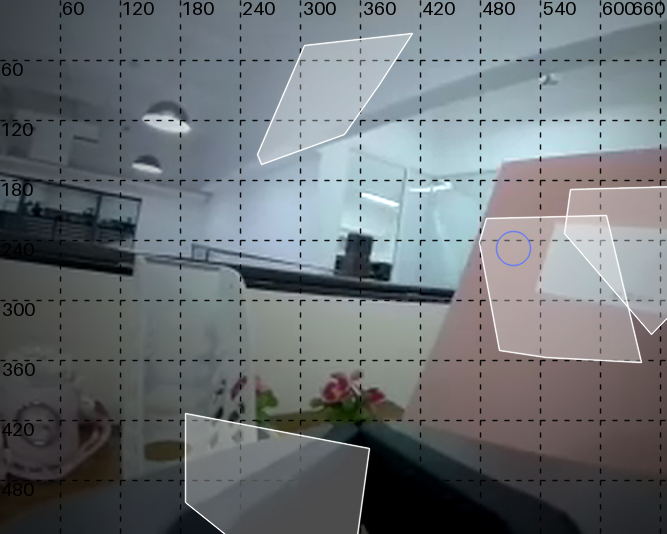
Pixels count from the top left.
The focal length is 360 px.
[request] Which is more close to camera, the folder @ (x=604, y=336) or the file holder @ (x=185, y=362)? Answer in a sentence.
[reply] Comparing the folder @ (x=604, y=336) with the file holder @ (x=185, y=362), the nearer to the camera is the folder.
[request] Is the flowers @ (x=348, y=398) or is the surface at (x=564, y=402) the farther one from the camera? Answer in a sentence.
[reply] For the flowers @ (x=348, y=398) versus the surface at (x=564, y=402), the deeper object is the flowers @ (x=348, y=398).
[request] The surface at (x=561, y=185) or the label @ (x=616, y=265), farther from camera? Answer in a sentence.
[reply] Of the pair the surface at (x=561, y=185) and the label @ (x=616, y=265), the one farther out is the surface at (x=561, y=185).
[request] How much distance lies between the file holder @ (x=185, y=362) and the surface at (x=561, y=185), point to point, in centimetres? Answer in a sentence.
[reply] From the file holder @ (x=185, y=362) to the surface at (x=561, y=185) it is 35.6 cm.
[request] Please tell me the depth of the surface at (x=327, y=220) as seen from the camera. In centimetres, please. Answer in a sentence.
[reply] The estimated depth of the surface at (x=327, y=220) from the camera is 367.3 cm.
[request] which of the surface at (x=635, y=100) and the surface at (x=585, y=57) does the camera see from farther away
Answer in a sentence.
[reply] From the camera's viewpoint, the farther of the surface at (x=635, y=100) and the surface at (x=585, y=57) is the surface at (x=635, y=100).
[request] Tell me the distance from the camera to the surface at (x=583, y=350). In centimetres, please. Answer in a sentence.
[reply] The surface at (x=583, y=350) has a depth from the camera of 18.3 cm.
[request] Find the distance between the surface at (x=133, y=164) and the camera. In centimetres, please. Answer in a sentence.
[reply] From the lens, the surface at (x=133, y=164) is about 550.6 cm away.
